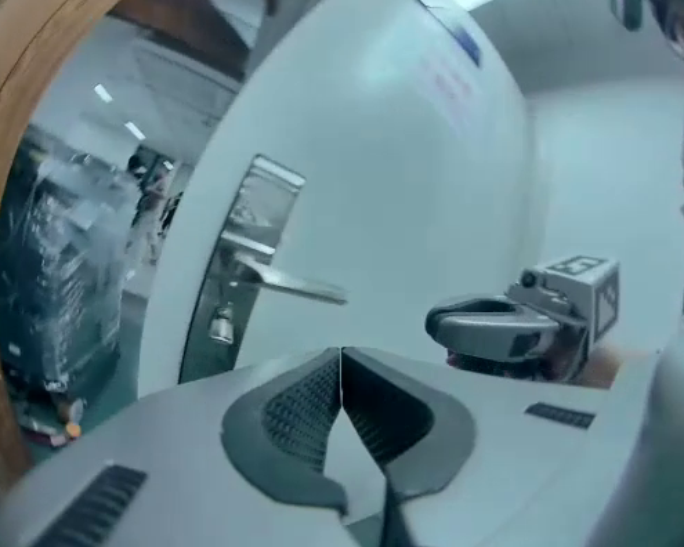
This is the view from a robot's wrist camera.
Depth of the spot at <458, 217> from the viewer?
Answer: Approx. 42.0 centimetres
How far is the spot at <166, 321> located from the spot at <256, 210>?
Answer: Approx. 18.0 centimetres
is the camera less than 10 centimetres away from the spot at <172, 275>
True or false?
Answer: False
